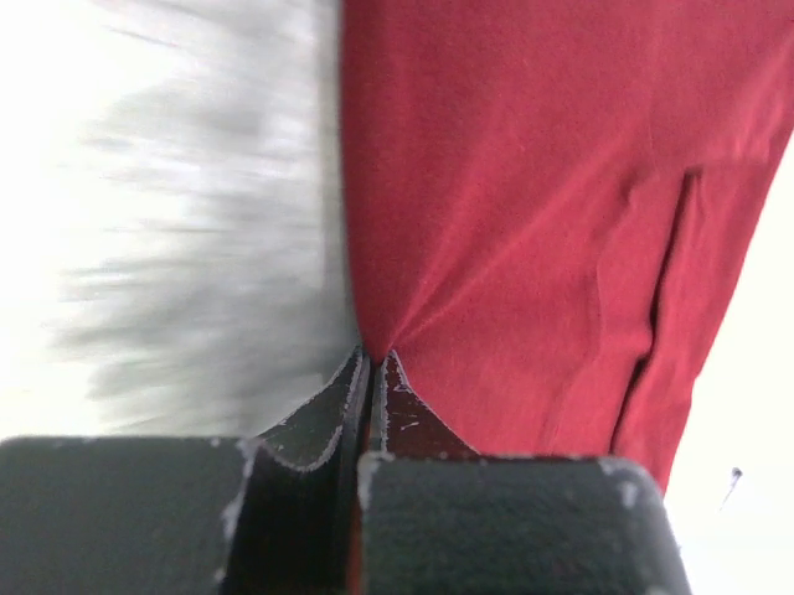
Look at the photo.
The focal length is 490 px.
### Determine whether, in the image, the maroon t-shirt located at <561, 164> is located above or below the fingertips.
above

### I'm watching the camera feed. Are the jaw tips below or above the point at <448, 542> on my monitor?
above

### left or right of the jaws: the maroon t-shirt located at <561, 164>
right

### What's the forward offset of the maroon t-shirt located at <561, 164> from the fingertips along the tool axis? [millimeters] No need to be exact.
60 mm

